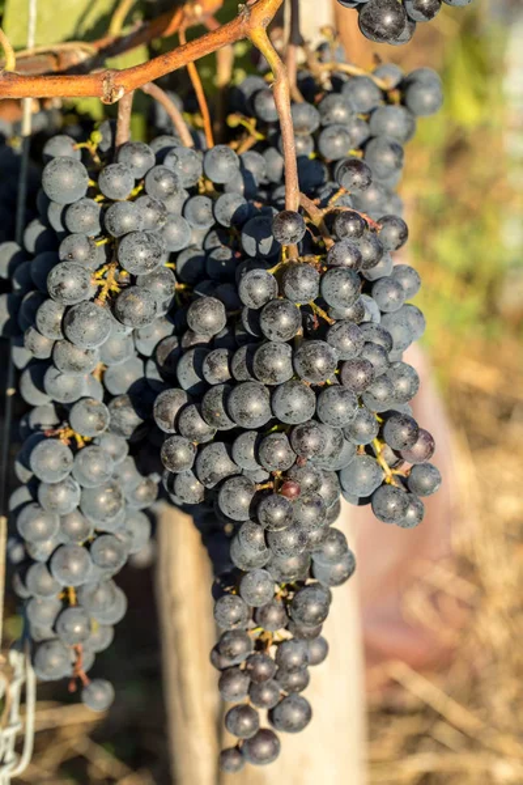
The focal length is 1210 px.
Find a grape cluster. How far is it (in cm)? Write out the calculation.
Position in the image: (296, 381)
Opposite edges: (254, 763), (332, 77)
Apparent size = sqrt((332 - 254)^2 + (763 - 77)^2) = 690 px
Actual size ≈ 22.1 cm
Depth = focal length * actual size / apparent size = 1210 * 22.1 / 690 = 38.8 cm
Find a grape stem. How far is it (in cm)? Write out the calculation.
Position in the image: (284, 117)
Opposite edges: (263, 28), (297, 253)
Apparent size = sqrt((297 - 263)^2 + (253 - 28)^2) = 228 px
Actual size ≈ 6.9 cm
Depth = focal length * actual size / apparent size = 1210 * 6.9 / 228 = 36.6 cm
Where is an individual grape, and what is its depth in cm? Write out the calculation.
Position in the image: (51, 461)
Opposite edges: (38, 442), (63, 479)
Apparent size = sqrt((63 - 38)^2 + (479 - 442)^2) = 45 px
Actual size ≈ 1.5 cm
Depth = focal length * actual size / apparent size = 1210 * 1.5 / 45 = 40.3 cm
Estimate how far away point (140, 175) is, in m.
0.40
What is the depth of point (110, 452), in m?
0.41
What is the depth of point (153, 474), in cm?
43.4
